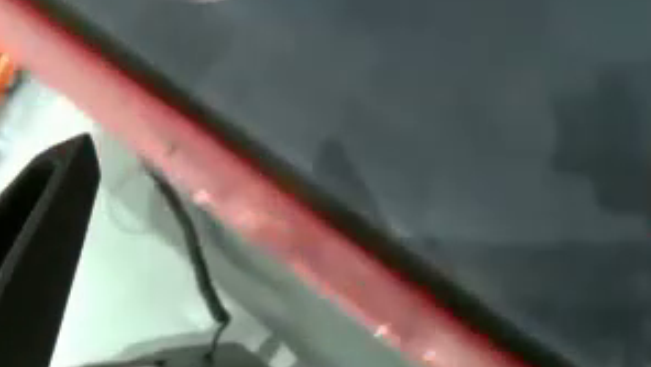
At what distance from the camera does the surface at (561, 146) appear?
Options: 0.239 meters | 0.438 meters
0.239 meters
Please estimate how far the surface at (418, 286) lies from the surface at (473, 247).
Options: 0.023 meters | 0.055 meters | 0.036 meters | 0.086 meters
0.023 meters
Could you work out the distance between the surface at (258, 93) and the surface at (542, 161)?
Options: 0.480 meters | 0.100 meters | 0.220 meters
0.100 meters
